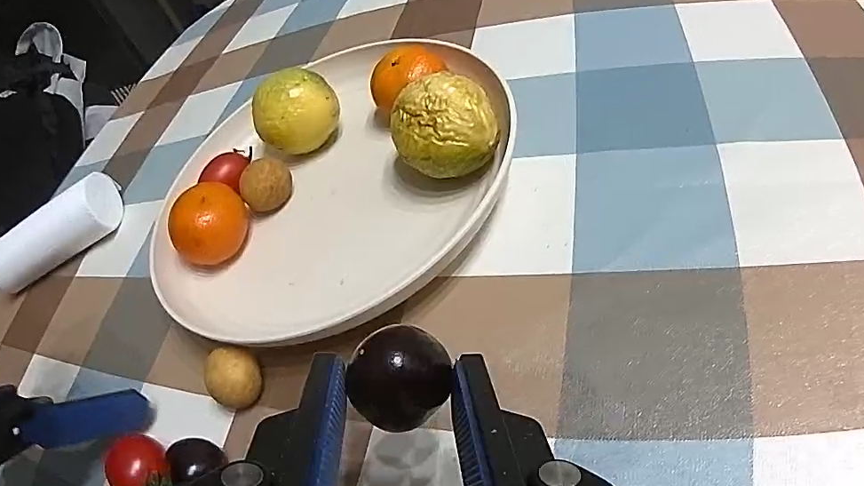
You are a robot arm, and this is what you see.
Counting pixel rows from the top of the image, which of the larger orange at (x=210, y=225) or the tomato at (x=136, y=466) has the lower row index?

the larger orange

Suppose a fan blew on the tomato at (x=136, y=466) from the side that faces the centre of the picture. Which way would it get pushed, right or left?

left

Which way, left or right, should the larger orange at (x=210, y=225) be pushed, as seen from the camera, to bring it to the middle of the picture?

right

